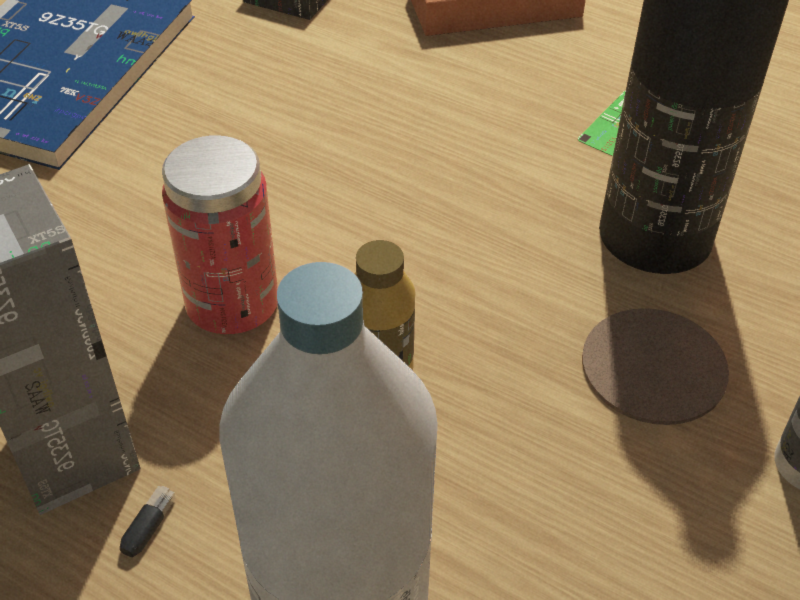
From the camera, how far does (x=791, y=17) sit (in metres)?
1.052

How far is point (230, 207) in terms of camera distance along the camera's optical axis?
2.261ft

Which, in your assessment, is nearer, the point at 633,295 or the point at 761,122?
the point at 633,295

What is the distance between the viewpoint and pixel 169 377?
752 mm

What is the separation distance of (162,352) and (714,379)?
1.254 feet

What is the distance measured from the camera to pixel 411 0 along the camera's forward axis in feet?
3.488

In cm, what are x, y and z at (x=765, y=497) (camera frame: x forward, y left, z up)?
(69.1, -23.1, -12.5)

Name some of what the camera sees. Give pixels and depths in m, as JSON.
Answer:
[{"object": "coaster", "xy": [655, 366], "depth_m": 0.757}, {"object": "plug", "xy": [146, 522], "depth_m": 0.663}]

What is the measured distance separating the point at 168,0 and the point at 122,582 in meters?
0.590

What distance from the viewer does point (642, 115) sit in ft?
2.415

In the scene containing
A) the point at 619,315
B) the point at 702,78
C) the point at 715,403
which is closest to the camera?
the point at 702,78

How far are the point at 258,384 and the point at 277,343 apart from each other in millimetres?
20

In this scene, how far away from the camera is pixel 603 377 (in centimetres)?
75.0

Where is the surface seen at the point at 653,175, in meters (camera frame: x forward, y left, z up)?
(0.759, -0.176, 0.086)

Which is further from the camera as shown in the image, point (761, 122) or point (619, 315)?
point (761, 122)

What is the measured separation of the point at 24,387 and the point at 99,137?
1.237ft

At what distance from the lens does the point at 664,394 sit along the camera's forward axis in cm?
74.1

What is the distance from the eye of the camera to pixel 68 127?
902 mm
